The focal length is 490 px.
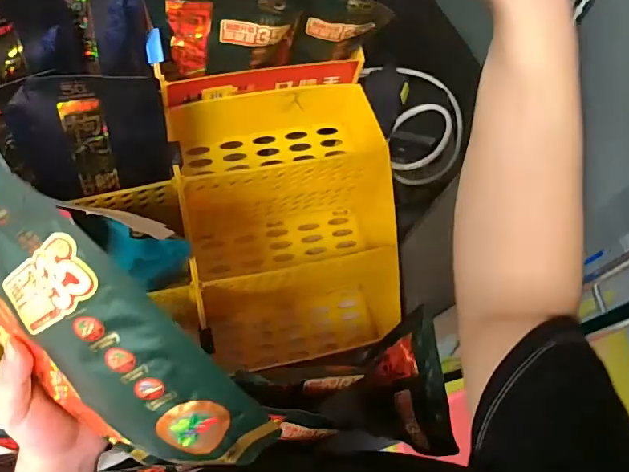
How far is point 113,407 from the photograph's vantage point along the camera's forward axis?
0.241m

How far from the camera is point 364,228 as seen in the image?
2.277 feet

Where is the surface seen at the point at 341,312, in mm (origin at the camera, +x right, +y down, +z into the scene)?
(40, 110, 713)

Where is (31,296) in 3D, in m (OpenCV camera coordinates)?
(-0.132, 0.028, 0.203)

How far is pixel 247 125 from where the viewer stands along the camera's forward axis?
2.049 feet

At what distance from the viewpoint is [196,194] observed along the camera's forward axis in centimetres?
56.1

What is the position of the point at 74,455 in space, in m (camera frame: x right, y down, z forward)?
(-0.158, 0.152, 0.282)

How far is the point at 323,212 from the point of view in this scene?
27.28 inches

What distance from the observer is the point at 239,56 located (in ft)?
1.675

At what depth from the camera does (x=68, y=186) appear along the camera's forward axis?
48.0cm

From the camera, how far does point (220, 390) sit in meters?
0.246

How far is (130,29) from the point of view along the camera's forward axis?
18.77 inches
